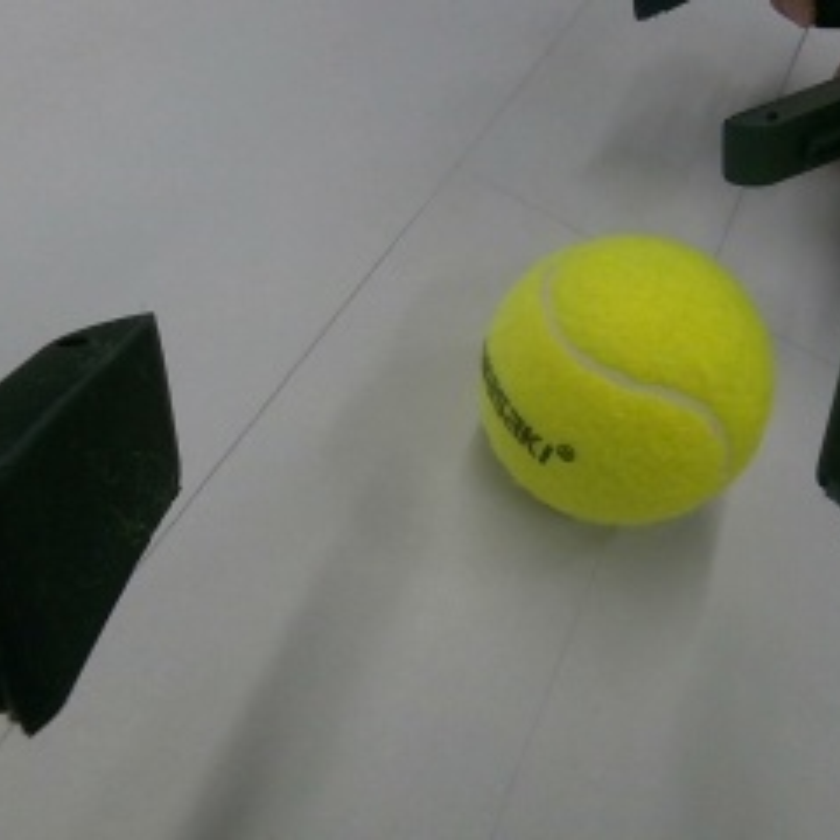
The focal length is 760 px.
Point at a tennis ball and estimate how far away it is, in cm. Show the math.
Position in the image: (628, 344)
Edge pixels: (484, 379), (771, 379)
Size in pixels = 771 - 484 = 287 px
Real size ≈ 6.0 cm
Distance = focal length × real size / size in pixels = 760 × 6.0 / 287 = 15.9 cm
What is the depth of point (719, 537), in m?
0.204
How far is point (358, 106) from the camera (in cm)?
26.1
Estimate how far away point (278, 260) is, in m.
0.217
